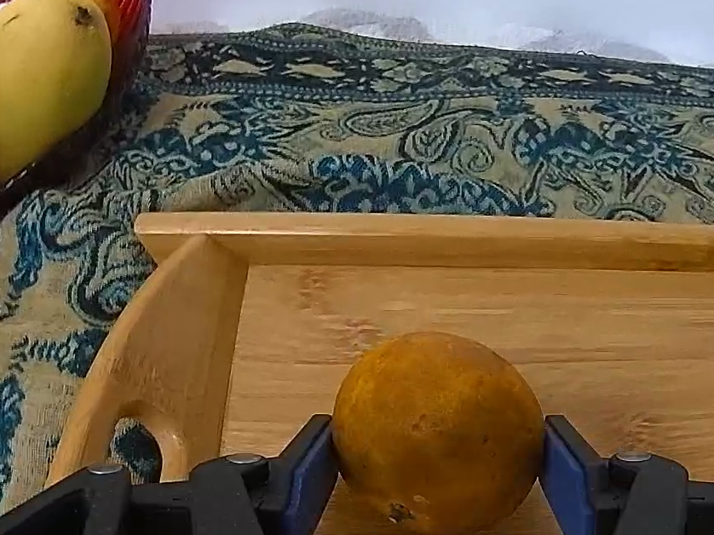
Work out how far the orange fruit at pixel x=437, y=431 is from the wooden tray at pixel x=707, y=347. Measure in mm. 138
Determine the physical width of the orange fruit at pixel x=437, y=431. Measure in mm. 47
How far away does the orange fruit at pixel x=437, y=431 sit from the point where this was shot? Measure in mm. 125
